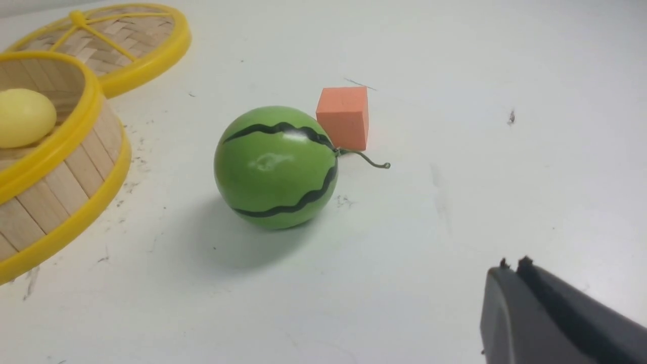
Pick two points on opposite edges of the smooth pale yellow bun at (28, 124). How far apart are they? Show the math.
True size ≈ 4.4 cm
Opposite edges: (28, 89), (28, 144)
Apparent size = 144 - 89 = 55 px
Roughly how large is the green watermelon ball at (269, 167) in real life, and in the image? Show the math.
True size ≈ 7.3 cm
Opposite edges: (214, 167), (337, 167)
Apparent size = 337 - 214 = 123 px
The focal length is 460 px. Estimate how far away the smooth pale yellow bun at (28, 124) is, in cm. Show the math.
Distance from the camera = focal length · true size / apparent size = 460 · 4.4 / 55 = 36.8 cm
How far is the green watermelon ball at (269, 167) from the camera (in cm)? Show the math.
Distance from the camera = focal length · true size / apparent size = 460 · 7.3 / 123 = 27.3 cm
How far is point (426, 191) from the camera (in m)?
0.31
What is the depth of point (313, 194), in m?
0.27
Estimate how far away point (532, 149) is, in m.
0.33
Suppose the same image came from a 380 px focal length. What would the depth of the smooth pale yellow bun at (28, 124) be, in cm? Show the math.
Distance from the camera = focal length · true size / apparent size = 380 · 4.4 / 55 = 30.4 cm
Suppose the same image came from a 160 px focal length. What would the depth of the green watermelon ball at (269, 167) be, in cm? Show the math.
Distance from the camera = focal length · true size / apparent size = 160 · 7.3 / 123 = 9.5 cm
